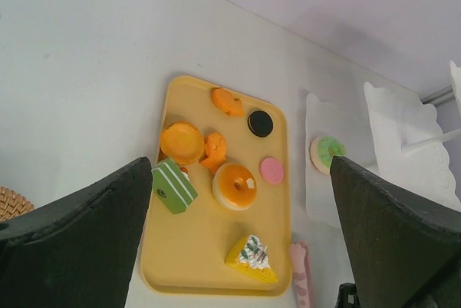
From the camera's viewpoint, would 'go right of the striped green block at x=176, y=193' be a good hint for finding the pink round?
yes
Suppose this photo were printed on window glass so it reads correctly from indoors. Seen from outdoors, is the striped green block at x=176, y=193 to the left or right of the pink round?
right
